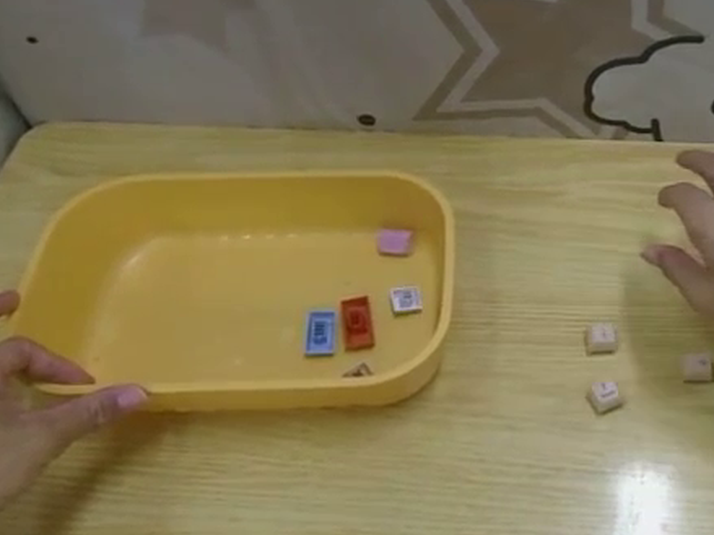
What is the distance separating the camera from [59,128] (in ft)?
2.249

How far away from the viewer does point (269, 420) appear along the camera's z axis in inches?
20.17

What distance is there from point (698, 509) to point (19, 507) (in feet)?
1.216

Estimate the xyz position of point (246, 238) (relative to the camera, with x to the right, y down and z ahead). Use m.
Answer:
(-0.069, -0.022, 0.572)

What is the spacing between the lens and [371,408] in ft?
1.648

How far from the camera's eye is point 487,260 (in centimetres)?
54.9

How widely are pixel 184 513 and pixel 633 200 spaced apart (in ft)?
1.171

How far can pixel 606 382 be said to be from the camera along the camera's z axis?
46.3cm

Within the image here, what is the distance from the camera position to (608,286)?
516 mm

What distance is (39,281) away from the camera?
0.583 metres

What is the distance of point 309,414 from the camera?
1.671 ft

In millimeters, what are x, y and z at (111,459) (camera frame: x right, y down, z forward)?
(-134, 121, 514)

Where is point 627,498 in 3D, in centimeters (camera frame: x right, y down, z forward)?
(15.0, 14.5, 43.6)

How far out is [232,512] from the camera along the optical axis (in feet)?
1.585
